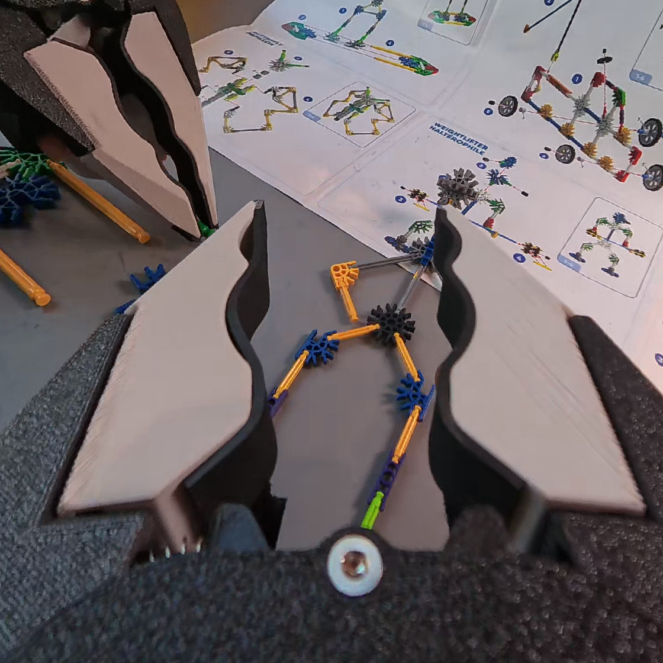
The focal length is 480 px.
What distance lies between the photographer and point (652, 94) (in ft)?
0.913

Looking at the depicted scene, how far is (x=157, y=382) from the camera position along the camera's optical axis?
0.082 metres

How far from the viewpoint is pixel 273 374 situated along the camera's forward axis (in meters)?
0.214

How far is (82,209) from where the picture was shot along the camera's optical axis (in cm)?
25.7

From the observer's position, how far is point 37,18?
0.562ft

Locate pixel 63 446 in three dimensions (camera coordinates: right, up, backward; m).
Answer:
(-0.038, -0.015, -0.074)

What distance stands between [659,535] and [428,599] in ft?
0.102

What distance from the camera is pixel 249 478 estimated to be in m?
0.077

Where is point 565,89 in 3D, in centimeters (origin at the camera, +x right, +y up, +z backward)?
(16.8, 17.5, -31.0)

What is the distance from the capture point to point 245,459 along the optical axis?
0.244ft

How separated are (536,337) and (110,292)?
0.666ft

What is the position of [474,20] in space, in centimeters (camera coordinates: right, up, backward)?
(11.1, 24.2, -33.1)

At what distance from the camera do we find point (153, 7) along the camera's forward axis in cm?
20.1

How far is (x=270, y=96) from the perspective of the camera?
329mm

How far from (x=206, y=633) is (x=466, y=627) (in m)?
0.026
